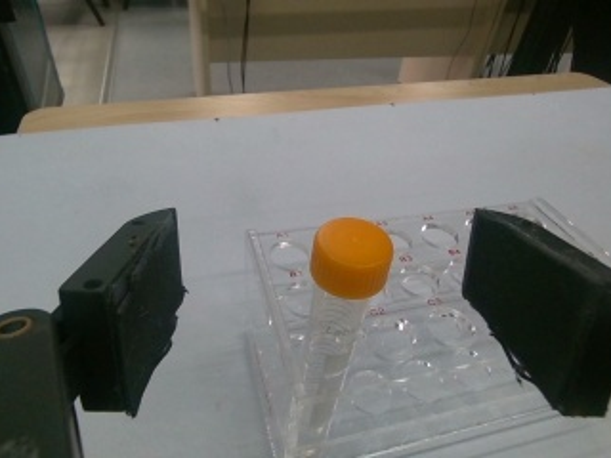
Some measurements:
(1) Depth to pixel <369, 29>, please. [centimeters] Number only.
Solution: 157.8
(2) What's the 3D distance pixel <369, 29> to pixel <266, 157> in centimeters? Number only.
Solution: 142.0
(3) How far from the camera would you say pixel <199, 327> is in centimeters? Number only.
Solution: 22.6
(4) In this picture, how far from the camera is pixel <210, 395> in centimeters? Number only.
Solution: 19.7
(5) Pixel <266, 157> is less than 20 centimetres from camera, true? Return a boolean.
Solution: false
